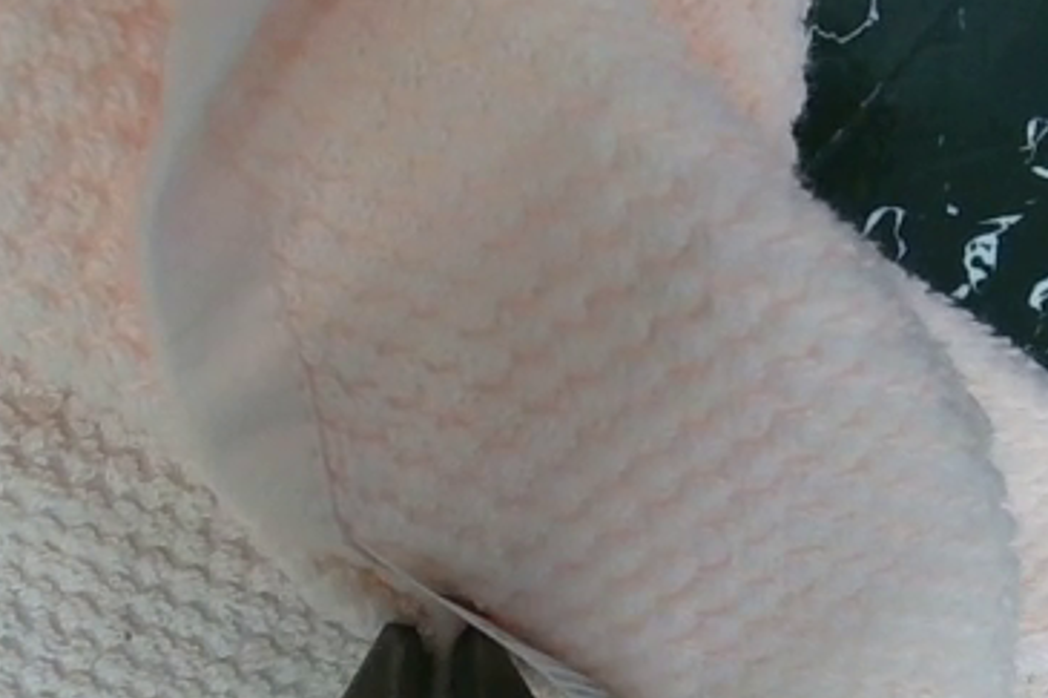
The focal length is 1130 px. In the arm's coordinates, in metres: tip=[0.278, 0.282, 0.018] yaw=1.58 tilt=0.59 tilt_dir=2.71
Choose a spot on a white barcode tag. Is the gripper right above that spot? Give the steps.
White barcode tag: pixel (584, 693)
Spot straight below the gripper: (437, 658)
Gap right in the image ≈ 0.017 m
Gap up in the image ≈ -0.002 m
Image right, in the arm's axes = (cos(yaw), sin(yaw)) = (cos(1.58), sin(1.58)) = (-0.009, 1.000)
Image up, in the arm's axes = (-sin(yaw), cos(yaw)) = (-1.000, -0.009)
Move = gap right × image right + gap up × image up = 0.017 × (-0.009, 1.000) + (-0.002) × (-1.000, -0.009) = (0.002, 0.017) m
Goal = tip + move = (0.278, 0.282) + (0.002, 0.017) = (0.280, 0.299) m
Distance to move = √(0.002² + 0.017²) = 0.017 m
Lined up (within 0.02 m)? 0.017 < 0.02, so yes
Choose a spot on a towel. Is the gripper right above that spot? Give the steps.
Towel: pixel (99, 242)
Spot straight below the gripper: (437, 658)
Gap right in the image ≈ -0.037 m
Gap up in the image ≈ 0.055 m
Image right, in the arm's axes = (cos(yaw), sin(yaw)) = (cos(1.58), sin(1.58)) = (-0.009, 1.000)
Image up, in the arm's axes = (-sin(yaw), cos(yaw)) = (-1.000, -0.009)
Move = gap right × image right + gap up × image up = -0.037 × (-0.009, 1.000) + 0.055 × (-1.000, -0.009) = (-0.055, -0.037) m
Goal = tip + move = (0.278, 0.282) + (-0.055, -0.037) = (0.223, 0.245) m
Distance to move = √((-0.055)² + (-0.037)²) = 0.066 m
Lined up (within 0.02 m)? 0.066 ≥ 0.02, so no
